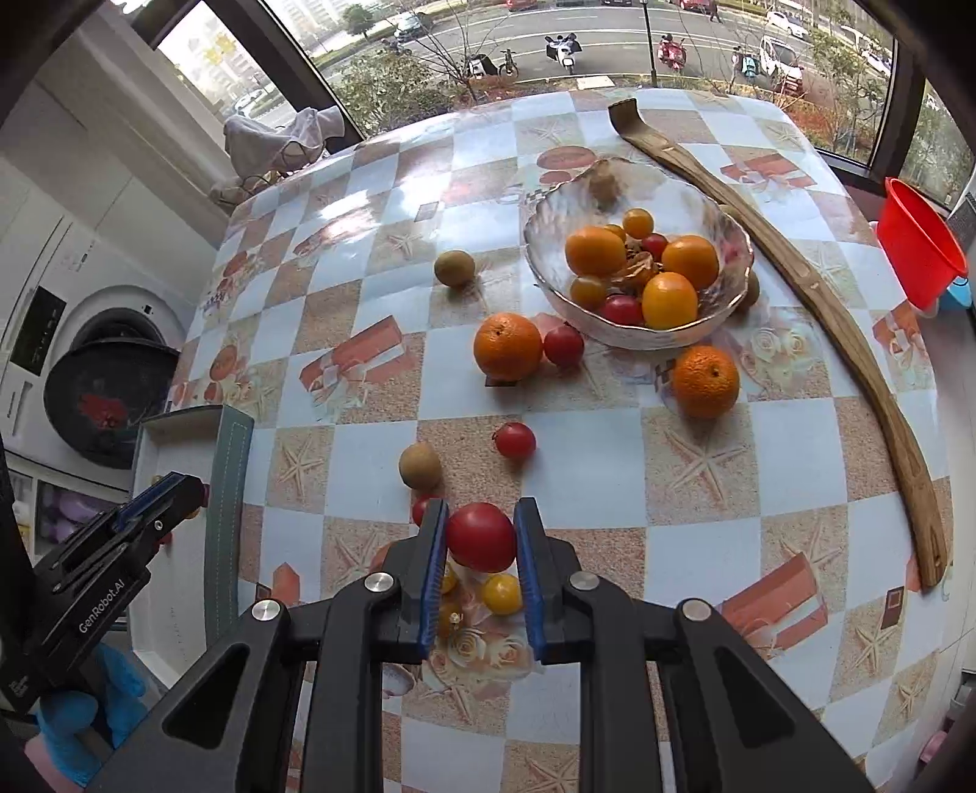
Looking at the big orange at (506,340), how wide is it?
A) 70 mm
B) 20 mm
C) 37 mm
D) 134 mm
Answer: C) 37 mm
Grasp planning: width of the cherry tomato at (513,438)? Give it in millimetres.
Answer: 19 mm
What distance is the red tomato at (479,529) from the camera at?
A) 44 mm
B) 165 mm
C) 107 mm
D) 69 mm
Answer: C) 107 mm
At what distance from the camera does the cherry tomato at (513,438) appear?
A) 37 mm
B) 64 mm
C) 191 mm
D) 110 mm
Answer: C) 191 mm
